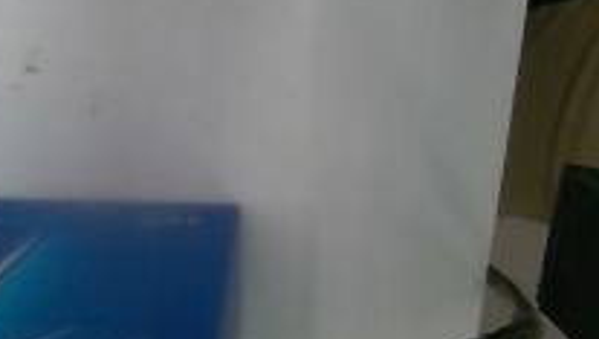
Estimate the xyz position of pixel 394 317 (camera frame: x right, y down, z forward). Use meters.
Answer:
(0.053, 0.084, 0.377)

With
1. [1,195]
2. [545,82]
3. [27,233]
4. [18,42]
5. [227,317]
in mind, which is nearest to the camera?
[227,317]

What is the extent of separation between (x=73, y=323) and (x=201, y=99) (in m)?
0.15

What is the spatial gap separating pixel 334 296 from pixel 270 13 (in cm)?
16.4

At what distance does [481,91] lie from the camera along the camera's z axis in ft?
1.12

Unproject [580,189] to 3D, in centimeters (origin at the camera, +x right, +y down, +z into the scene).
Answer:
(3.7, 0.3, 9.2)

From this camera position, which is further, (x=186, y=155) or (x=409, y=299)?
(x=409, y=299)

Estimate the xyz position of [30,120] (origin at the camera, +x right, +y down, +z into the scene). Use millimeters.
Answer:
(-151, -27, 333)

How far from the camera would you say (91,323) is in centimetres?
22.2

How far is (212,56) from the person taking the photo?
0.33 metres

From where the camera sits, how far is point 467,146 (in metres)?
0.35

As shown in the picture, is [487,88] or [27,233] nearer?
[27,233]

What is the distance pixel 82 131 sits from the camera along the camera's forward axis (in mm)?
336

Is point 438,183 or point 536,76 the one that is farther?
point 536,76

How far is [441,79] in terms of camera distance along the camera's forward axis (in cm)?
33.9

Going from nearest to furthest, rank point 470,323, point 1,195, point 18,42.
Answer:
1. point 18,42
2. point 1,195
3. point 470,323

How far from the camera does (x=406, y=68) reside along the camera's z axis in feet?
1.10

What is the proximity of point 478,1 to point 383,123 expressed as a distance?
3.00 inches

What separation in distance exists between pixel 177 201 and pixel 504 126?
0.588ft

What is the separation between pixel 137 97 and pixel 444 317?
21.4 centimetres

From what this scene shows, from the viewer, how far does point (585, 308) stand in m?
0.09

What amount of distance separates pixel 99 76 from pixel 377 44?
14.8cm

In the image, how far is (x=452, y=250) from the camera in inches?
14.44
